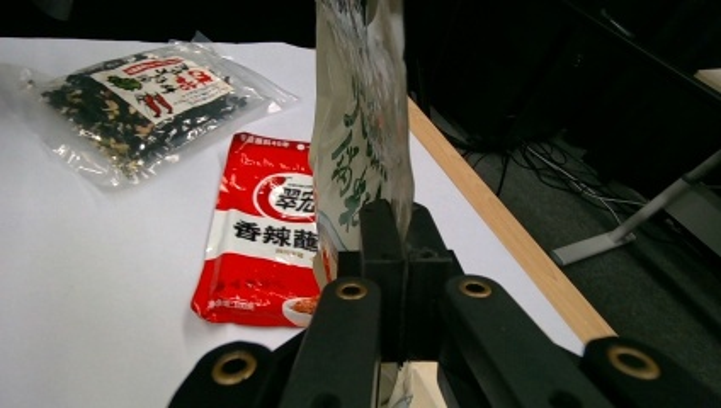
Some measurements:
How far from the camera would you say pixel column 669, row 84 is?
98 cm
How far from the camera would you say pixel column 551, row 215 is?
161 cm
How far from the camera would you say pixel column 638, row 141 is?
174 cm
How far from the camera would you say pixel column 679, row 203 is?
135 cm
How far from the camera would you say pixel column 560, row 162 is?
189 cm
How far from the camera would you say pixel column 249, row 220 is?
37 cm
